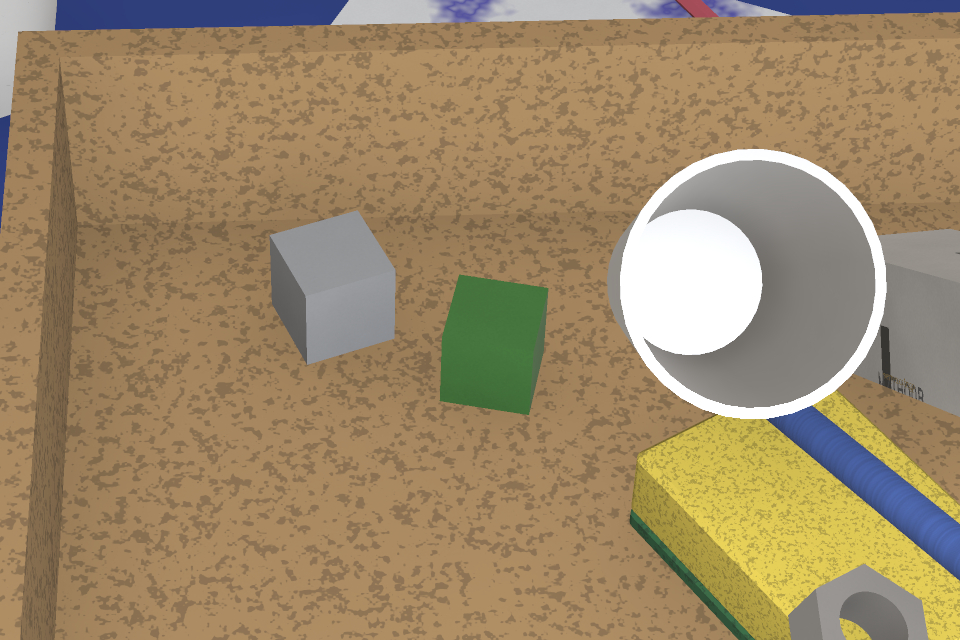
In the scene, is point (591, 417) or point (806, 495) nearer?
point (806, 495)

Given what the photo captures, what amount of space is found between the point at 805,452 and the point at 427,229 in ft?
0.567

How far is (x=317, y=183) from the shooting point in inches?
32.51

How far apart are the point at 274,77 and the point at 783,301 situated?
0.182 meters

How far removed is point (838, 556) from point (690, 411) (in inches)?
3.81

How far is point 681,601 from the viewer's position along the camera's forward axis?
2.374 ft

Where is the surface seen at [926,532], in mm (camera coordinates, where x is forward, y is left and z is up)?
(655, -119, -57)

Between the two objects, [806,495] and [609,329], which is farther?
[609,329]

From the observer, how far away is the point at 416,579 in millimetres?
726

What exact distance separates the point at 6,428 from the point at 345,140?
192mm

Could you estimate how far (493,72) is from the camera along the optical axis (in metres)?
0.798

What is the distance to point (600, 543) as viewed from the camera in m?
0.738

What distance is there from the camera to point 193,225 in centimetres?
83.2

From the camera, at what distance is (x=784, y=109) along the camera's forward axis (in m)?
0.819

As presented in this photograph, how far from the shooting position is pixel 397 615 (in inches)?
28.19

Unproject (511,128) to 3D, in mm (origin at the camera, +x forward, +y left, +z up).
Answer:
(815, -10, 63)
